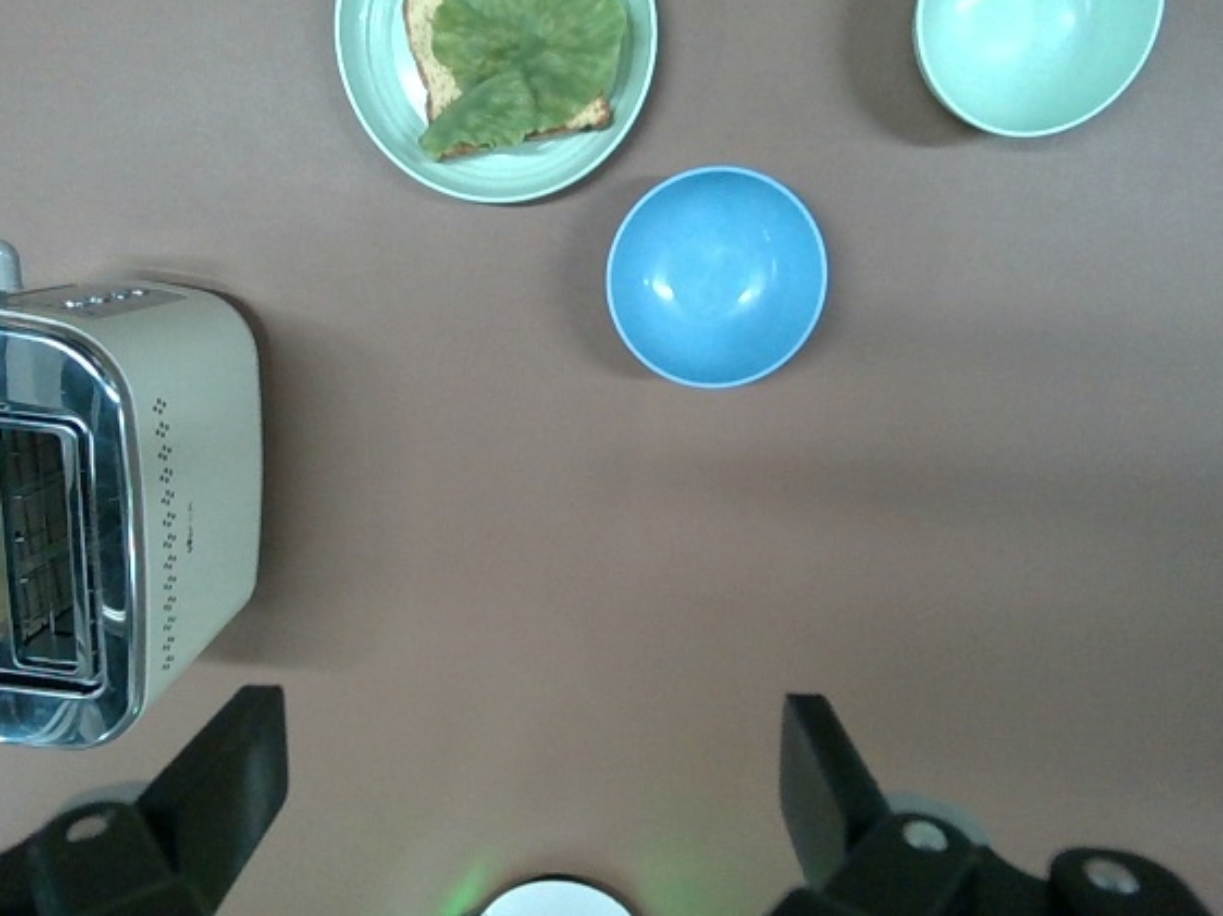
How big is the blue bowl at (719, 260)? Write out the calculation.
True size ≈ 13.5 cm
Edges: (717, 166), (717, 386)
Size in the image = 386 - 166 = 220 px
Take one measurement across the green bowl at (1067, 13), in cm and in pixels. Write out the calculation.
True size ≈ 13.2 cm
Edges: (917, 13), (1160, 13)
Size in the image = 1160 - 917 = 243 px
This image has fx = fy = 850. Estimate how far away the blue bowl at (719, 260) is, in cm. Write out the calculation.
Distance from the camera = focal length × true size / size in the image = 850 × 13.5 / 220 = 52.2 cm
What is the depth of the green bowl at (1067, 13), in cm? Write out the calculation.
Distance from the camera = focal length × true size / size in the image = 850 × 13.2 / 243 = 46.2 cm
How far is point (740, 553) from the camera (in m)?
0.617
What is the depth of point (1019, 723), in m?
0.641
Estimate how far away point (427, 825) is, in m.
0.692
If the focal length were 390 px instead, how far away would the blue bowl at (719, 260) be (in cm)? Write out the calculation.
Distance from the camera = focal length × true size / size in the image = 390 × 13.5 / 220 = 23.9 cm
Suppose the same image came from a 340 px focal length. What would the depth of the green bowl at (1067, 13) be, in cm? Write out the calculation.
Distance from the camera = focal length × true size / size in the image = 340 × 13.2 / 243 = 18.5 cm
